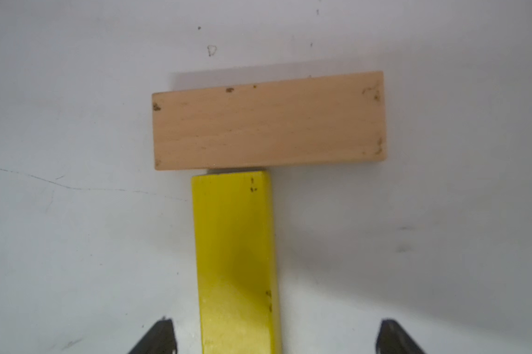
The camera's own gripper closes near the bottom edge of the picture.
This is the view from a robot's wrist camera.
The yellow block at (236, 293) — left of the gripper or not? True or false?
true
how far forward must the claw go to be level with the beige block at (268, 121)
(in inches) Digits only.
1.9
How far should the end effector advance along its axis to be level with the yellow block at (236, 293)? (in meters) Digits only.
0.024
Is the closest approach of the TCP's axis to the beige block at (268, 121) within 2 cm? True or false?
false
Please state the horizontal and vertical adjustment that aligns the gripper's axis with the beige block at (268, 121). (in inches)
left 0.1; up 2.0
